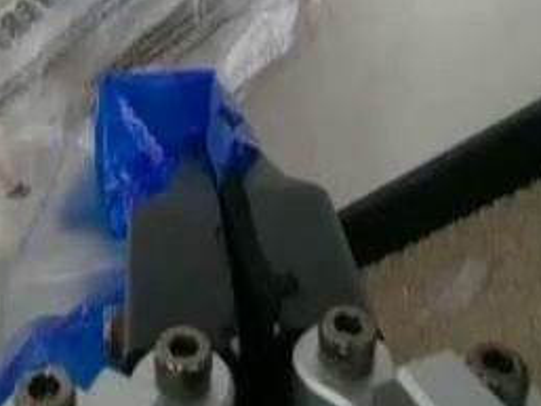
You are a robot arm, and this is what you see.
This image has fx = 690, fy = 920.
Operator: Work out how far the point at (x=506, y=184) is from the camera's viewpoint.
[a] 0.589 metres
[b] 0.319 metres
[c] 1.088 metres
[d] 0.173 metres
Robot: a
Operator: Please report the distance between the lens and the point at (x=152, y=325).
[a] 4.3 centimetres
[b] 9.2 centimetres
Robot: b
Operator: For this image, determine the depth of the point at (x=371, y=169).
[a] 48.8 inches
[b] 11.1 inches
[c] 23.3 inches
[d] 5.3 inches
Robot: c
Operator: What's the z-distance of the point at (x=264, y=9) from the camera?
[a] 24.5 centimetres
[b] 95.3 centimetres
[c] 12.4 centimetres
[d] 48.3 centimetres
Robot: d
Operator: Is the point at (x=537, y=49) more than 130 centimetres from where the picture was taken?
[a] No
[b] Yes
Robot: a
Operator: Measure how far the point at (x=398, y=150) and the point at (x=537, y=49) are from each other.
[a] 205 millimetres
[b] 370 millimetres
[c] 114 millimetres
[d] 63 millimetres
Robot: c
